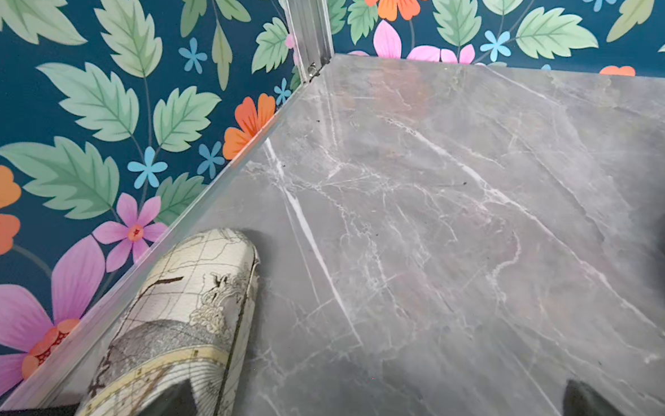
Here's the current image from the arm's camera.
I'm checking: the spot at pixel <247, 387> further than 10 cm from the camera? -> yep
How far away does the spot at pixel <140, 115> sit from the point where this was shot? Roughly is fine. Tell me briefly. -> 32 cm from the camera.
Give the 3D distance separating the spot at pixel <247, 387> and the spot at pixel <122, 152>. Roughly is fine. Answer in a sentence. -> The distance is about 20 cm.
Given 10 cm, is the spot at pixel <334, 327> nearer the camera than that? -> nope
